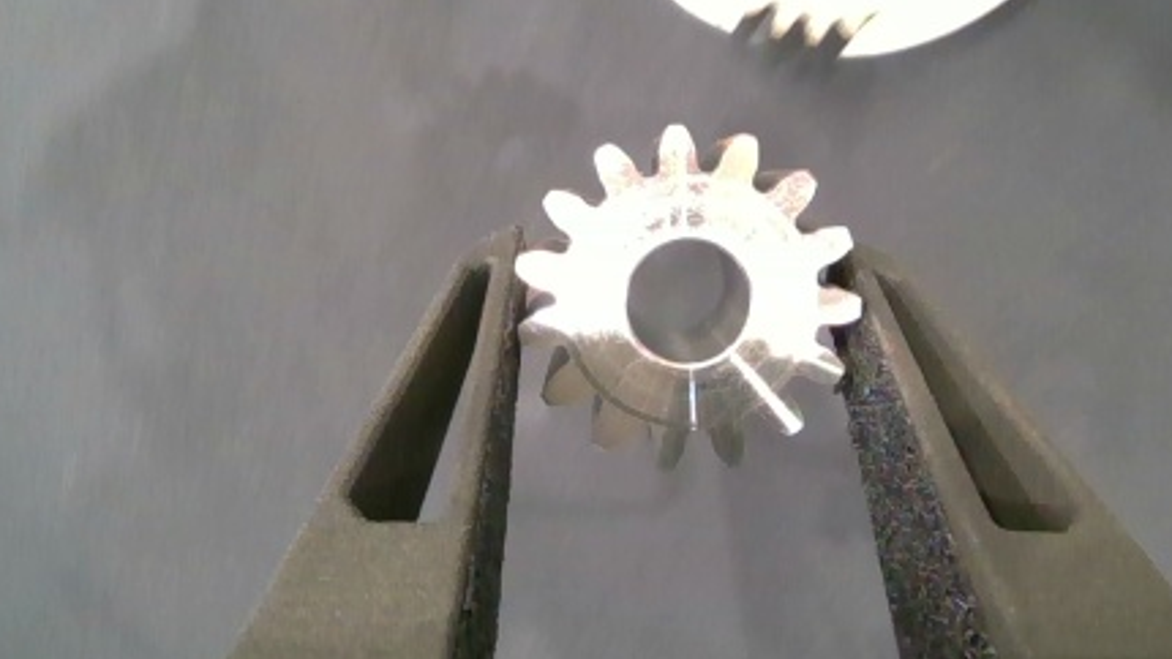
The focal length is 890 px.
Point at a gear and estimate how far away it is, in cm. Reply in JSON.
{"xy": [677, 366], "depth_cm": 10.4}
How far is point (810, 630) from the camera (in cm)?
24.1
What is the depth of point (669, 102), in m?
0.240
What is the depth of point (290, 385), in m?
0.243
